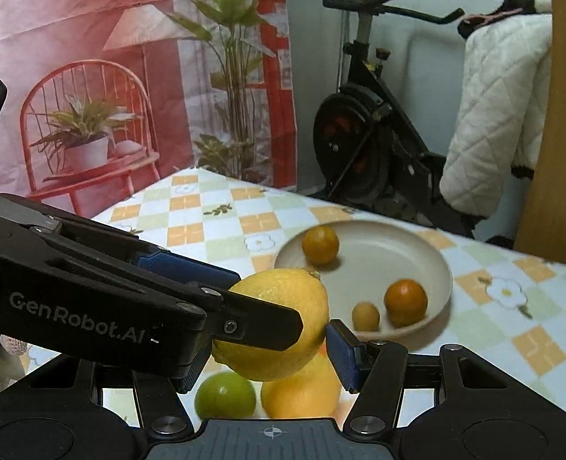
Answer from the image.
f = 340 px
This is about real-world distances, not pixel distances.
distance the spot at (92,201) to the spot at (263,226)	733 mm
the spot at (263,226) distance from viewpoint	490 mm
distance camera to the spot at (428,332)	300 mm
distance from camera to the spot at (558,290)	321 mm
